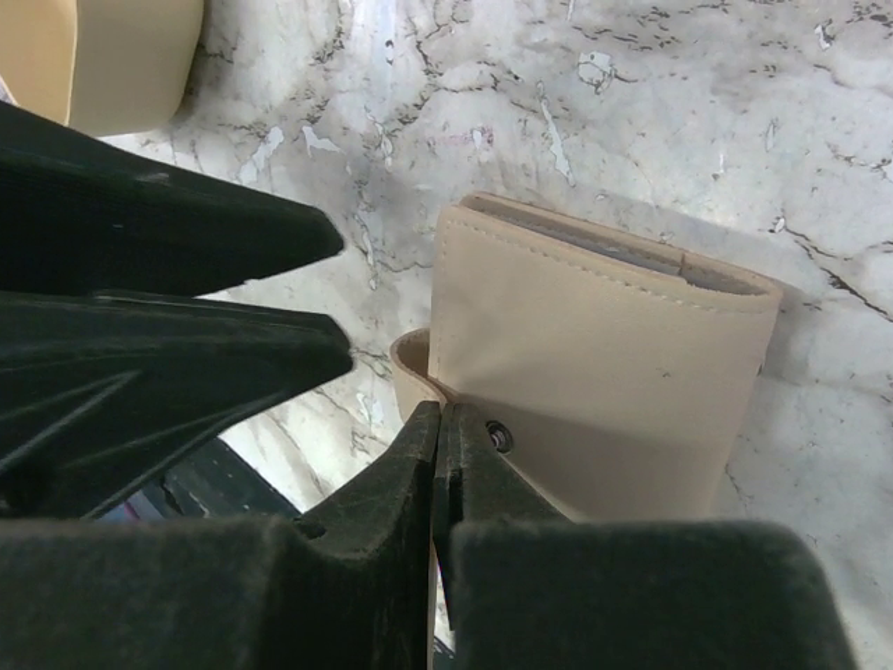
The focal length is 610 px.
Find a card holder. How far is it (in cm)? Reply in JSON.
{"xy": [595, 335], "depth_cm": 12.3}
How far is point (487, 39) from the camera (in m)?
0.14
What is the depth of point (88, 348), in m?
0.09
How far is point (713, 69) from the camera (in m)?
0.11
